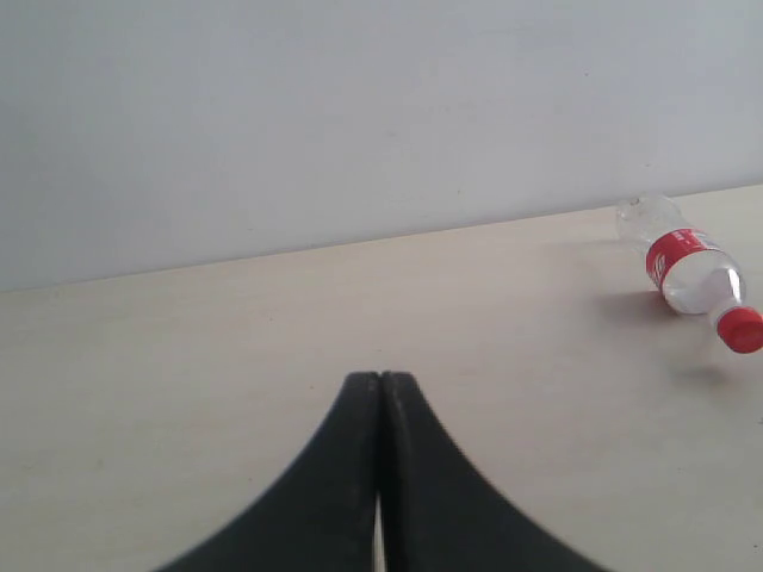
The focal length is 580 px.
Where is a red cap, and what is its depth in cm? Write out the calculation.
Position in the image: (740, 327)
Edge pixels: (739, 308), (739, 352)
Span in pixels = 352 - 308 = 44 px
True span ≈ 3.0 cm
Distance = focal length · true span / span in pixels = 580 · 3.0 / 44 = 39.5 cm
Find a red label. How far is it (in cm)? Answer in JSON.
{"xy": [682, 243], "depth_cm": 50.3}
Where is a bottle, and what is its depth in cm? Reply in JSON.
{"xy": [700, 280], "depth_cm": 47.6}
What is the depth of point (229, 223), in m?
0.678
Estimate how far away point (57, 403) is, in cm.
47.2
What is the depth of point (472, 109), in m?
0.661
